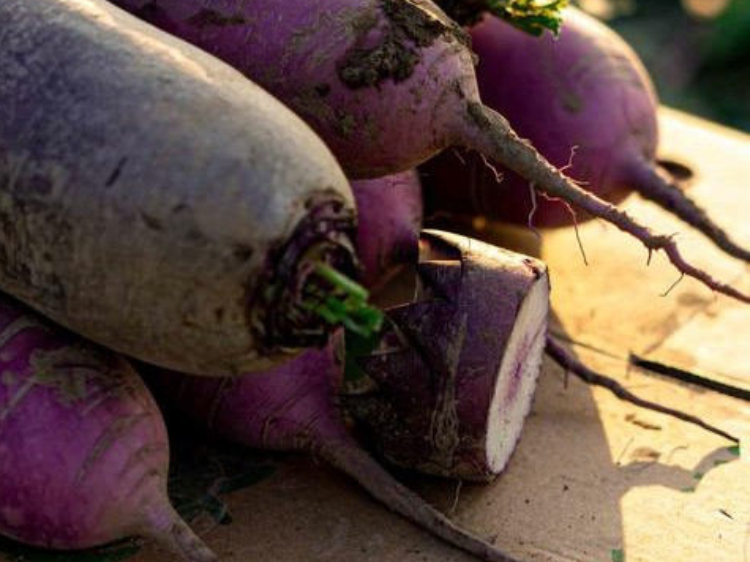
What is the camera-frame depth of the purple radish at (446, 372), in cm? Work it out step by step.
Opposite edges: (484, 242), (411, 473)
True size across the view: about 6.5 cm
Apparent size = sqrt((484 - 411)^2 + (473 - 242)^2) = 242 px
Focal length: about 3680 px
Distance from the camera = focal length * true size / apparent size = 3680 * 6.5 / 242 = 98.8 cm
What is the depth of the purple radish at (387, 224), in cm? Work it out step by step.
Opposite edges: (368, 179), (376, 290)
True size across the view: about 3.1 cm
Apparent size = sqrt((376 - 368)^2 + (290 - 179)^2) = 111 px
Distance from the camera = focal length * true size / apparent size = 3680 * 3.1 / 111 = 102.8 cm
